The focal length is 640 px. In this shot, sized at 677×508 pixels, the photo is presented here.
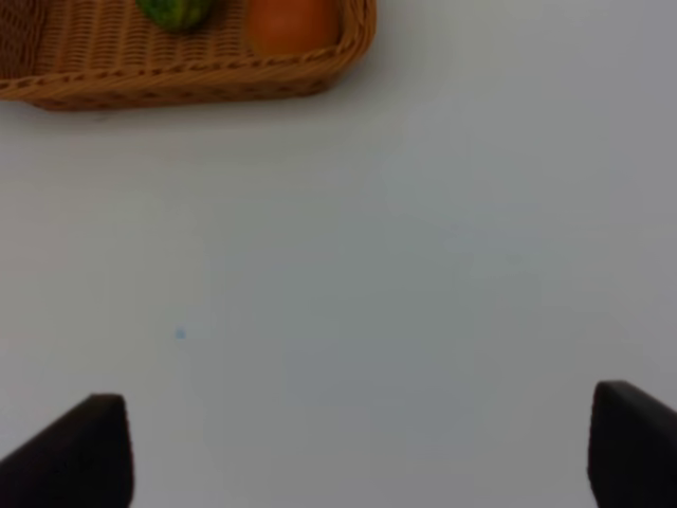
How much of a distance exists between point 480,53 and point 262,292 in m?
0.25

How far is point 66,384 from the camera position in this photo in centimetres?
41.1

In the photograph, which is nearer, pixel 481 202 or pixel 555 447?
pixel 555 447

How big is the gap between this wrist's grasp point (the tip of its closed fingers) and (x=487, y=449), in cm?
27.6

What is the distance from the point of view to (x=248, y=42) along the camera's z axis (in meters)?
0.49

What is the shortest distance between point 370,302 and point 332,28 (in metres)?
0.20

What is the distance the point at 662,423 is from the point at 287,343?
0.32 meters

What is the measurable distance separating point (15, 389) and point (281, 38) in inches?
11.55

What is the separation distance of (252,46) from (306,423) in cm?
27.0

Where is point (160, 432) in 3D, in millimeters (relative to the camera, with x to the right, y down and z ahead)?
(-108, 107, 393)

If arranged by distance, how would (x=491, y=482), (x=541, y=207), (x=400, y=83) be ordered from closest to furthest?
1. (x=491, y=482)
2. (x=541, y=207)
3. (x=400, y=83)

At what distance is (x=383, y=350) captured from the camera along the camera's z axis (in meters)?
0.40

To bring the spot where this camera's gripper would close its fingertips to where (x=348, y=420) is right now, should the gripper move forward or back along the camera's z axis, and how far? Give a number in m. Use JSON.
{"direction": "forward", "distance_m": 0.265}

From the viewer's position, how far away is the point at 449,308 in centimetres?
40.8

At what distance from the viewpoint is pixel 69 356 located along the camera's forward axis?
0.42 m

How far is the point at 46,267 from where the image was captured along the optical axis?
0.45m

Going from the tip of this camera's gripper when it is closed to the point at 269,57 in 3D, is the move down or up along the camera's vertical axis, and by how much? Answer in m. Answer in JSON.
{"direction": "up", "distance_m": 0.162}

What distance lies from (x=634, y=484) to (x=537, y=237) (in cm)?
33.5

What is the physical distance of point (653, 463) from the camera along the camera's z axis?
0.10 metres

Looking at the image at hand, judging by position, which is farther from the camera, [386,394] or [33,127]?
[33,127]

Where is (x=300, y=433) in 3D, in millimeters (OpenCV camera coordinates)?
(-21, 105, 384)

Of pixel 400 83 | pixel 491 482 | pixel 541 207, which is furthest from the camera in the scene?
pixel 400 83

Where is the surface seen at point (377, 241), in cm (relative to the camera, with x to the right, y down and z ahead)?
(2.8, -1.1, 43.2)

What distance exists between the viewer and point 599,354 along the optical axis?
15.26 inches

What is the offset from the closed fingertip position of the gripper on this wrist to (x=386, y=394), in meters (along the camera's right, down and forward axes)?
(0.026, 0.052, 0.269)

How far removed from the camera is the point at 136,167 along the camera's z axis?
47.3 cm

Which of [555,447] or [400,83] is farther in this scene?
[400,83]
